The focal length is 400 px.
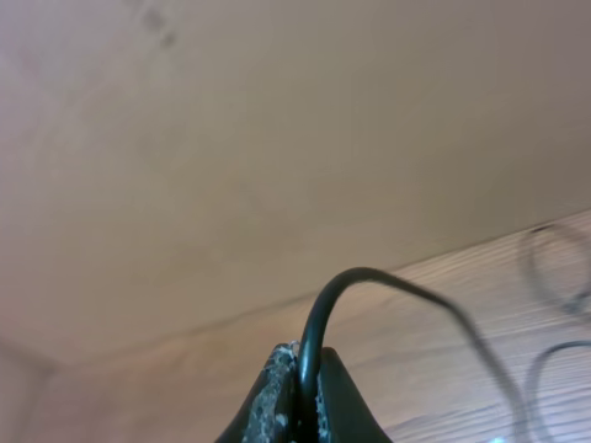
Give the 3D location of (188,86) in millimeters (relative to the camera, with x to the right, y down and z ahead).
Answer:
(-127, -162, 484)

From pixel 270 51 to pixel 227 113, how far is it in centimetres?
10.0

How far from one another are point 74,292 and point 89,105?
1.493 ft

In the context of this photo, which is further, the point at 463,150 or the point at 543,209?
the point at 543,209

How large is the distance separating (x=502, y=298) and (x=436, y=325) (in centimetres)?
11.0

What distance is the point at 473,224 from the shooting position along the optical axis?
627 millimetres

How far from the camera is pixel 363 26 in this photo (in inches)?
16.57

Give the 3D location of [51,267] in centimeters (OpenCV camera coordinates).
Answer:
(-45.0, 8.5, 75.5)

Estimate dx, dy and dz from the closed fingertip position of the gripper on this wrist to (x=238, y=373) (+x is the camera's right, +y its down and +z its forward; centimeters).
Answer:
(-11.5, 26.3, 69.2)

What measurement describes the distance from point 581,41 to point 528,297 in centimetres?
35.3

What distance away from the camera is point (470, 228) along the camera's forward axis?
2.074 feet

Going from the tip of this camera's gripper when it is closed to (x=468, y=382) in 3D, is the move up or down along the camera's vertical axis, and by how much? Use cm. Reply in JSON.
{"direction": "down", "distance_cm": 19.4}

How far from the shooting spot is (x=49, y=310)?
34.10 inches

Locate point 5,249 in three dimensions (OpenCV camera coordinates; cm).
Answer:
(-50.9, 4.9, 72.1)

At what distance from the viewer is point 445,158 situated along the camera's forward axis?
0.538 meters

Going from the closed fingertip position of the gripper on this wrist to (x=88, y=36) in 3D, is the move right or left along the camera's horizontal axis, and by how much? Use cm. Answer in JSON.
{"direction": "left", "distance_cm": 23.3}

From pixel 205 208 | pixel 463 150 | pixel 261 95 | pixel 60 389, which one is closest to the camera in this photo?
pixel 261 95

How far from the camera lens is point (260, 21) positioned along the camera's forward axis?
42.4 cm

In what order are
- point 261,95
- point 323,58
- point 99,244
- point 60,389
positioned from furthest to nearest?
1. point 60,389
2. point 99,244
3. point 261,95
4. point 323,58

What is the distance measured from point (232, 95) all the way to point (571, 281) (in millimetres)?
543

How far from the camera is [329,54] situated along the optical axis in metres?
0.446

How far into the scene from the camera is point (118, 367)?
38.92 inches

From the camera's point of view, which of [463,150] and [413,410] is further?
[413,410]

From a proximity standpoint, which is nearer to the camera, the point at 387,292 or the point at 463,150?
the point at 463,150

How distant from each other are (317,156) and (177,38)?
0.222m

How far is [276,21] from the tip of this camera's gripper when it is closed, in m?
0.411

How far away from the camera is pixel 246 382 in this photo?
0.763 meters
